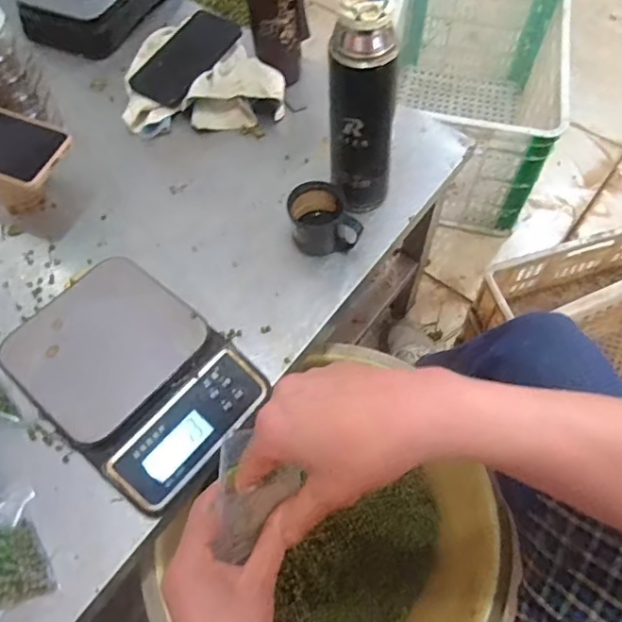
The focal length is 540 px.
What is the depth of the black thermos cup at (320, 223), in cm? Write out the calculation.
Edges: (292, 226), (363, 226)
Real span: about 7.9 cm
Span in the image = 363 - 292 = 71 px
Distance from the camera = focal length * real span / span in the image = 540 * 7.9 / 71 = 60.1 cm
